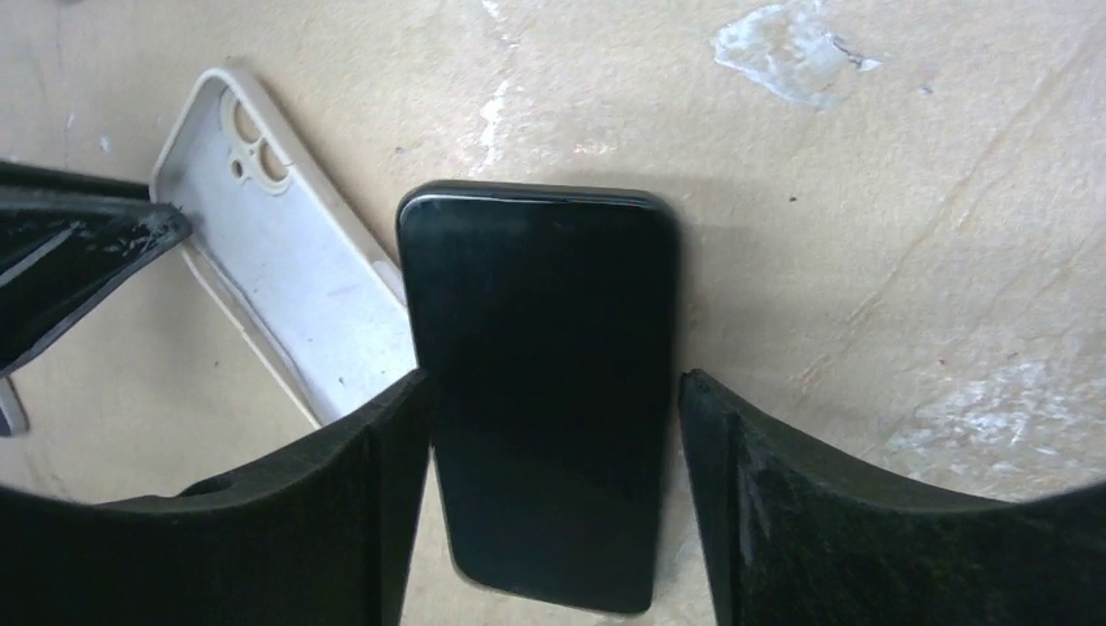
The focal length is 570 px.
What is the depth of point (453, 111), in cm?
17.2
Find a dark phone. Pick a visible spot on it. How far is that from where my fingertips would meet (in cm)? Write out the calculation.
Where the fingertips would meet: at (557, 380), depth ≈ 15.0 cm
Dark phone: at (543, 264), depth ≈ 13.1 cm
Ahead = object depth − fingertip depth = 13.1 − 15.0 = -1.9 cm
Right of the fingertips ≈ -0.3 cm
Down from the fingertips ≈ -2.9 cm
Total distance = √(ahead² + right² + down²) = √((-1.9)² + (-0.3)² + (-2.9)²) = 3.5 cm
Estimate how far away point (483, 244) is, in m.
0.131
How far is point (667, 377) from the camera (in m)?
0.139
